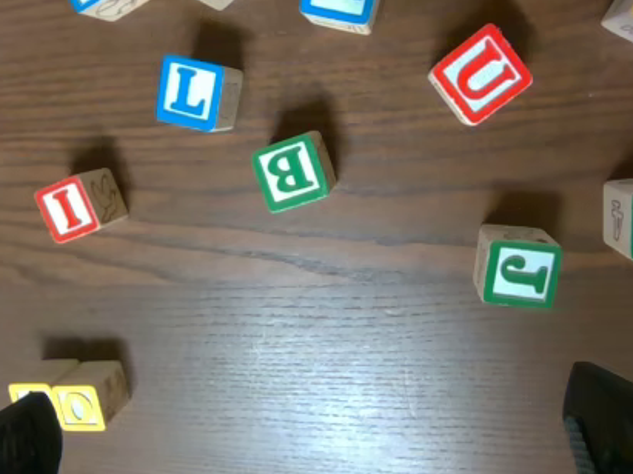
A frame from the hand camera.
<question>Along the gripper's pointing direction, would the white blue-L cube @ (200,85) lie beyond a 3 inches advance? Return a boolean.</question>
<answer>True</answer>
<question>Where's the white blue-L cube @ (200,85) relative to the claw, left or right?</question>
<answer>Left.</answer>
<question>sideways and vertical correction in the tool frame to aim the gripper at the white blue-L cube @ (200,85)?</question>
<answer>Left: 1.7 inches, up: 1.6 inches.</answer>
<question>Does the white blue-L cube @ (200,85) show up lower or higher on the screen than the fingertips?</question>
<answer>Higher.</answer>
